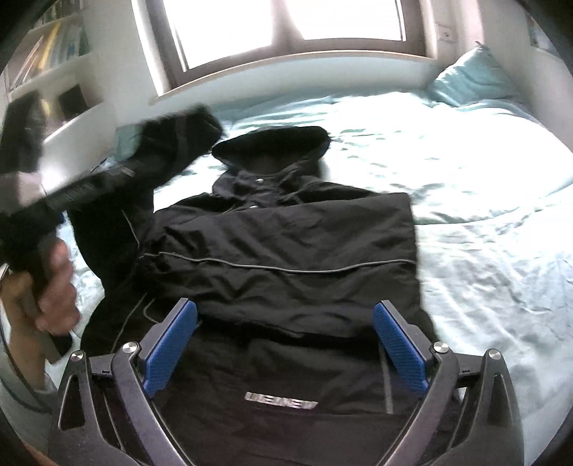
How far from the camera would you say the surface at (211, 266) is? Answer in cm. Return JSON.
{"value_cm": 31.3}

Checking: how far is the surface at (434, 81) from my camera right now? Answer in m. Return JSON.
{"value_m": 0.533}

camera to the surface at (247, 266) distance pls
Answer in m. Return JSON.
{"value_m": 0.302}

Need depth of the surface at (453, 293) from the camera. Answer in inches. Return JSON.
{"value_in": 8.9}

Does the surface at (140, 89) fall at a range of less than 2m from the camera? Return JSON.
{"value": true}

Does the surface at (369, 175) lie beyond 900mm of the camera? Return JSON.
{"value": false}

